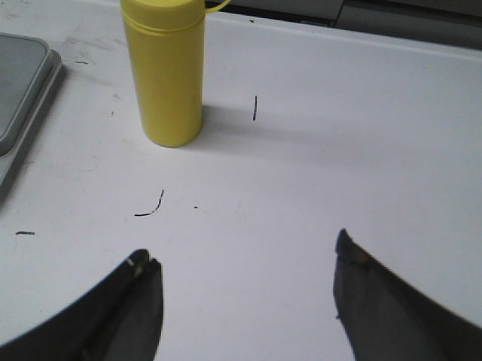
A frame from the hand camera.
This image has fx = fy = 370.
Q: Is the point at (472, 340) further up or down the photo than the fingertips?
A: Down.
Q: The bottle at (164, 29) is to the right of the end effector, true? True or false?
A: false
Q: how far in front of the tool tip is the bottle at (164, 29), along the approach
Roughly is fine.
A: Approximately 0.19 m.
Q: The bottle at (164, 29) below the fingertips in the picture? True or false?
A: False.
